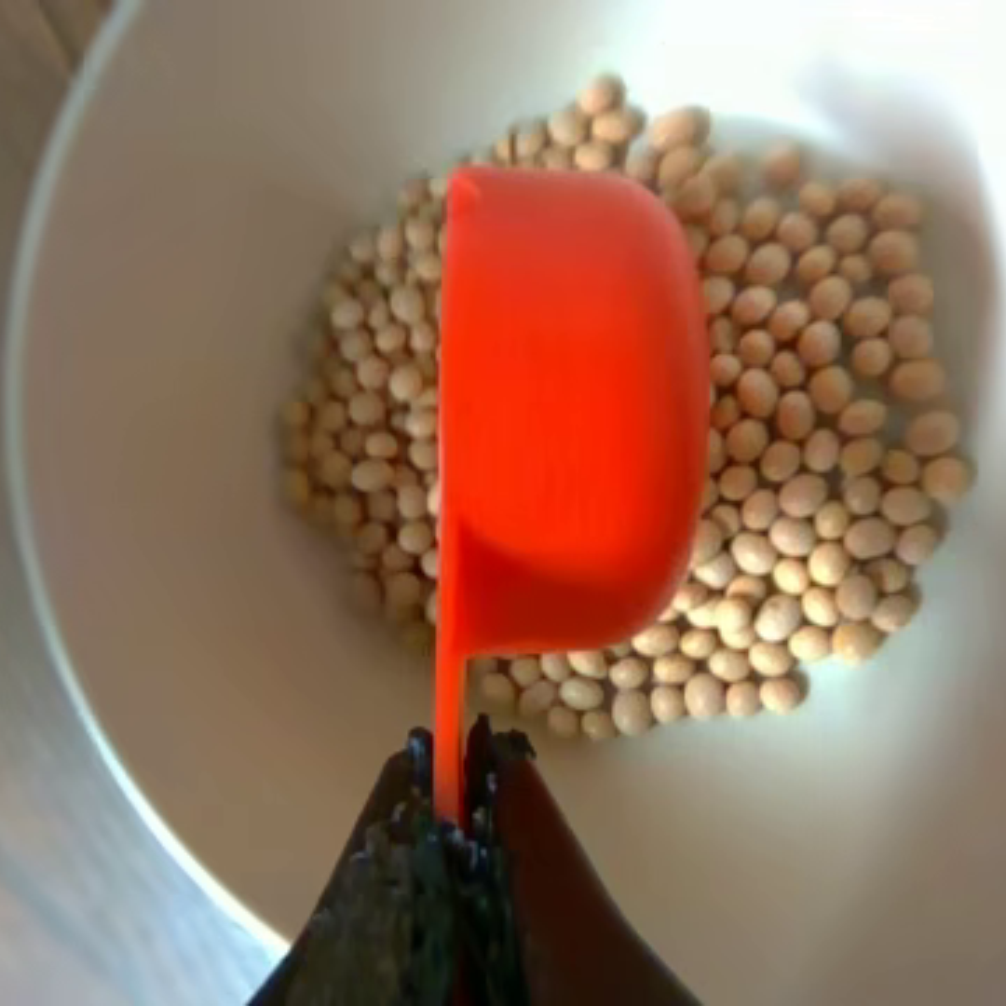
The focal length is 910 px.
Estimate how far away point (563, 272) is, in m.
0.100
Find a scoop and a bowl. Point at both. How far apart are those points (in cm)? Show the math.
Scoop: pixel (574, 339), depth ~ 9.7 cm
Bowl: pixel (917, 842), depth ~ 11.4 cm
Difference in the image plane ~ 7.6 cm
Depth difference = 11.4 - 9.7 = 1.7 cm
Total distance = sqrt(difference in the image plane**2 + depth difference**2) = sqrt(7.6**2 + 1.7**2) = 7.8 cm
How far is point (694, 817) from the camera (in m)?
0.143
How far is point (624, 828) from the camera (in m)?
0.147
